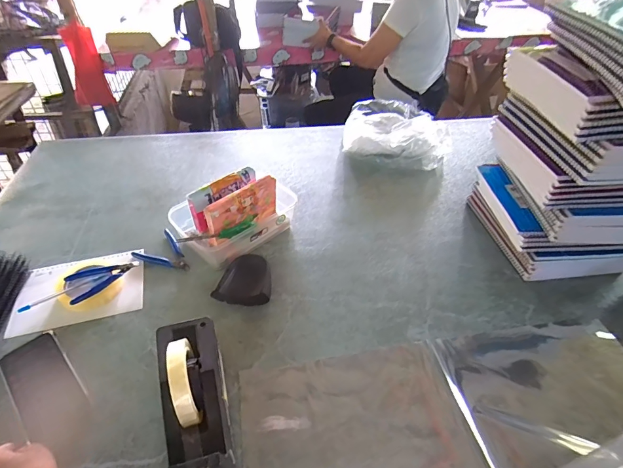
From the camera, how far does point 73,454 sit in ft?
1.490

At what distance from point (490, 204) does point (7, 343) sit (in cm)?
88.9

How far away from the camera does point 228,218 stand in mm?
674

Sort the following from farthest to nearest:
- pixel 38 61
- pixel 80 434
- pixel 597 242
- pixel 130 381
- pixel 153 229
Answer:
pixel 38 61 → pixel 153 229 → pixel 597 242 → pixel 130 381 → pixel 80 434

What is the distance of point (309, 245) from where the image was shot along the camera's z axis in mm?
757

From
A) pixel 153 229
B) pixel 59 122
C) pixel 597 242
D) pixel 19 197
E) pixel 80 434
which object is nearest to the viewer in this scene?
pixel 80 434

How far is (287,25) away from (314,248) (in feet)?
4.926

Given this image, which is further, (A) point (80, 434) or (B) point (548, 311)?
(B) point (548, 311)

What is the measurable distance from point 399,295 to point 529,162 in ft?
0.997

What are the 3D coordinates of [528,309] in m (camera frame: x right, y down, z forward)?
(0.380, 0.133, 0.653)

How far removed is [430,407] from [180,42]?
1877 millimetres

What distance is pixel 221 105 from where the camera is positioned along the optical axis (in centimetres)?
164.8

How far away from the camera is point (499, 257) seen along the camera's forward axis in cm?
74.9

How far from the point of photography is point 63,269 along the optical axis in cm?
69.3

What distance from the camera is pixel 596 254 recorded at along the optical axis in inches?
26.59

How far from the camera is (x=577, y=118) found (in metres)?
0.498

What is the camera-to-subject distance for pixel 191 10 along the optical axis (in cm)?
173.2

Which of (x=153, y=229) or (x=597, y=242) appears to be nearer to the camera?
(x=597, y=242)

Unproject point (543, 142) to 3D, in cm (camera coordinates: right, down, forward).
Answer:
(36.6, -14.4, 59.6)

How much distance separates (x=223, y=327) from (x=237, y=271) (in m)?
0.102

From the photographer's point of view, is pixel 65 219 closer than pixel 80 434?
No

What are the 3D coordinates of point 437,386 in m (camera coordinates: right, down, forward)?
(0.182, 0.221, 0.535)

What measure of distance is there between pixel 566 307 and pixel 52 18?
9.086ft
